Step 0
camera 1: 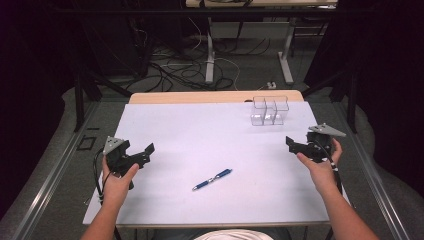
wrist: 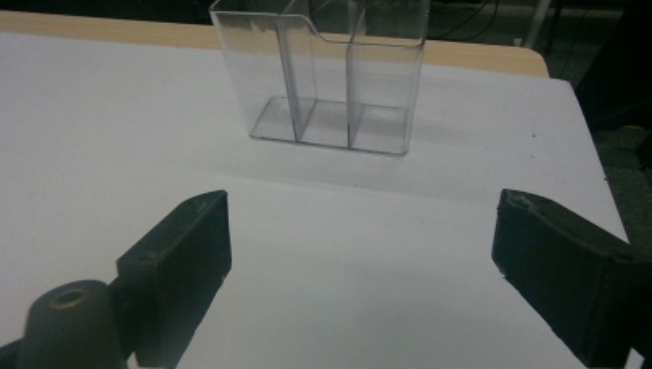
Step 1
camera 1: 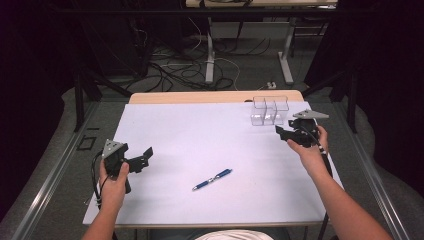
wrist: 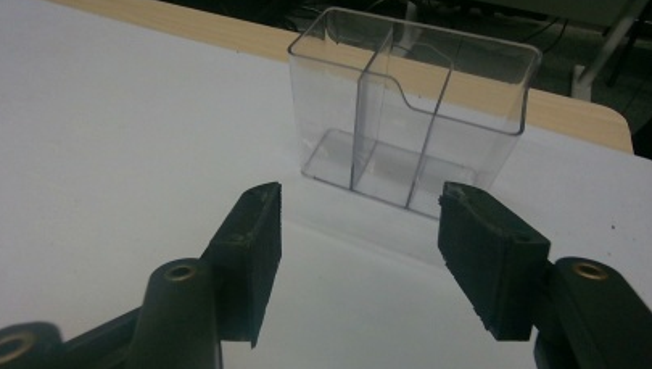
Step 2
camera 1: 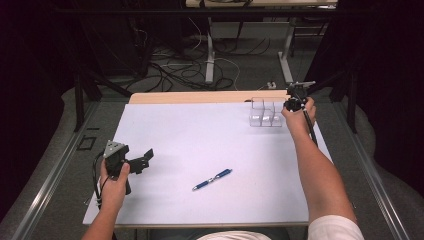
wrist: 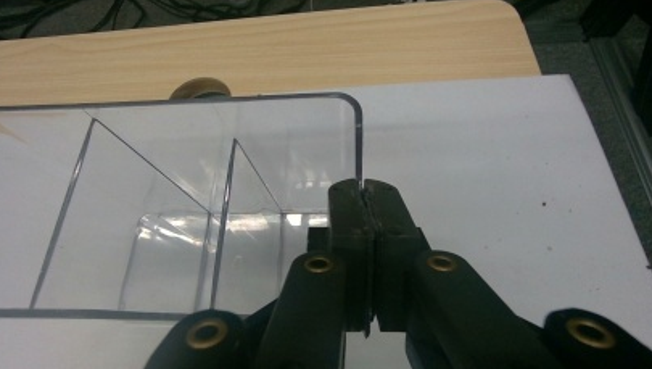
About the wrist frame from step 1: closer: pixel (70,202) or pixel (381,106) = pixel (381,106)
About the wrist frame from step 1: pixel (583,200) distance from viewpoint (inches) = 9.9
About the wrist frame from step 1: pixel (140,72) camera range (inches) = 14.1
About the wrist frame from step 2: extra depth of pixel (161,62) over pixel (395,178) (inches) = 3.1
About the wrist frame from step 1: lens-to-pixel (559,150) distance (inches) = 11.1
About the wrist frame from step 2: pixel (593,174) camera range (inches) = 7.4
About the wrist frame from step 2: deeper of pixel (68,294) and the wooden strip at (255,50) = wooden strip at (255,50)
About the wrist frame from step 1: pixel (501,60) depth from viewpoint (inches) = 7.9
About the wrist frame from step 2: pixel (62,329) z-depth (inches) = 7.1
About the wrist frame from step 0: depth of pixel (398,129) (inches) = 9.5
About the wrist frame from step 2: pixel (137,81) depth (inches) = 10.7
